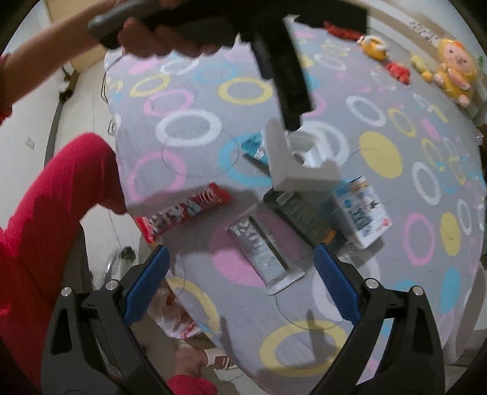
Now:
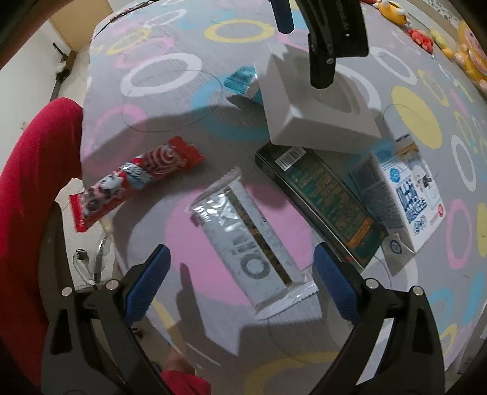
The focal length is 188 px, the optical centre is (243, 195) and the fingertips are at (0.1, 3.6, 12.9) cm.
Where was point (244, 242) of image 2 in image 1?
[260, 246]
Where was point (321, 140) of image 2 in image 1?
[302, 186]
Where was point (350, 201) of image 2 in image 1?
[320, 221]
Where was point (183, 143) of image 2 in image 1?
[217, 187]
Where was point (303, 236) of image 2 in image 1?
[294, 242]
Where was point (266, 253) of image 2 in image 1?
[273, 251]
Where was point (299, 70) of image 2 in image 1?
[291, 145]
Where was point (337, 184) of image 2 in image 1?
[312, 211]
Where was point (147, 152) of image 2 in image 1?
[199, 193]
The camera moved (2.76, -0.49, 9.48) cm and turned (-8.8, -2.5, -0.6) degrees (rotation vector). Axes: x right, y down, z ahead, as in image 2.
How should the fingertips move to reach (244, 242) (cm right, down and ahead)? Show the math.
Same point in image 1: (260, 246)
Lens distortion: too large to triangulate
Depth ≈ 11.5 cm
Right of the camera = (x − centre x) × depth ÷ focal length = (244 − 243) × 11.5 ÷ 188 = 0.1 cm
Down from the camera = (y − centre y) × depth ÷ focal length = (242 − 195) × 11.5 ÷ 188 = 2.9 cm
Offset = (right, down, depth) − fingertips = (0.1, 2.9, 11.5) − (0.1, 3.6, 12.9) = (0.0, -0.7, -1.4) cm
Between the fingers? maybe
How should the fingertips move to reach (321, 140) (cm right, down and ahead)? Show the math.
Same point in image 1: (302, 186)
Lens distortion: too large to triangulate
Depth ≈ 11.9 cm
Right of the camera ≈ 5.5 cm
Down from the camera ≈ -3.9 cm
Offset = (right, down, depth) − fingertips = (5.5, -3.9, 11.9) − (0.1, 3.6, 12.9) = (5.4, -7.5, -1.0) cm
Between the fingers? no
